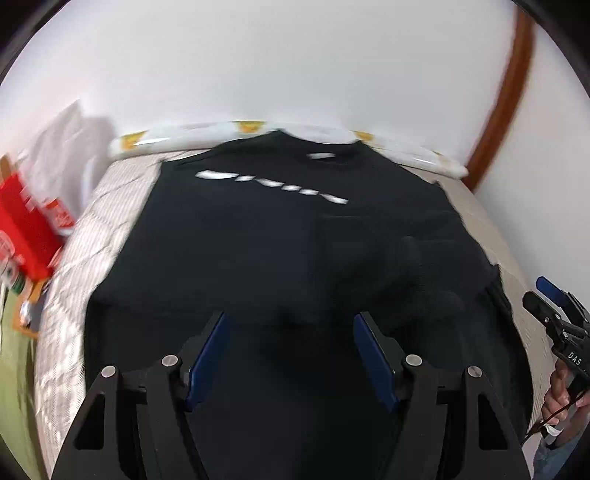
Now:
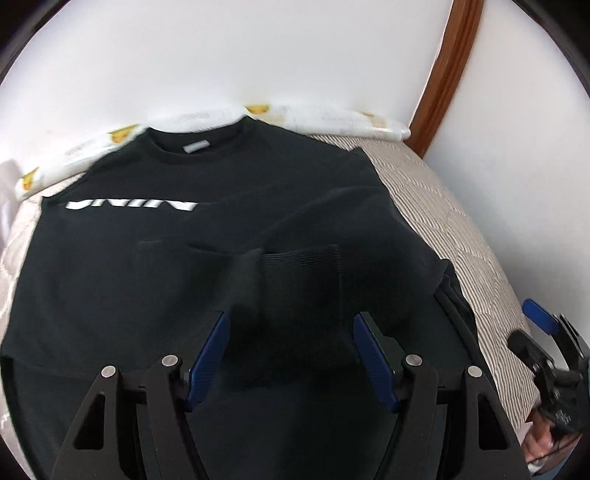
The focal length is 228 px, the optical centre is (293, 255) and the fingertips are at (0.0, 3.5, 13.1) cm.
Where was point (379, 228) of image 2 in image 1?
[453, 240]
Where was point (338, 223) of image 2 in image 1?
[427, 236]
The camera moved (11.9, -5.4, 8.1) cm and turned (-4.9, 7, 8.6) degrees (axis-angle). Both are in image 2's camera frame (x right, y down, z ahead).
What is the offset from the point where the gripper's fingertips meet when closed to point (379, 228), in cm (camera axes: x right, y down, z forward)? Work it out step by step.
In image 1: (453, 240)
Lens distortion: too large to triangulate
Depth ≈ 21.3 cm
Right of the camera ≈ 8.5 cm
Down from the camera ≈ -2.7 cm
From the fingertips = (right, down, depth) − fingertips = (8.5, -2.7, 21.3) − (0.0, 3.5, 13.1) = (8.5, -6.2, 8.2) cm
Between the fingers? no
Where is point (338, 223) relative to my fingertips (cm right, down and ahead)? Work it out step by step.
In image 1: (427, 236)
Lens distortion: too large to triangulate
Depth ≈ 21.3 cm
Right of the camera = (x − centre x) × depth / focal length = (338 − 293) × 21.3 / 228 = 4.2 cm
Down from the camera = (y − centre y) × depth / focal length = (223 − 255) × 21.3 / 228 = -3.0 cm
From the fingertips = (right, down, depth) − fingertips = (4.2, -3.0, 21.3) − (0.0, 3.5, 13.1) = (4.2, -6.5, 8.2) cm
Between the fingers? no
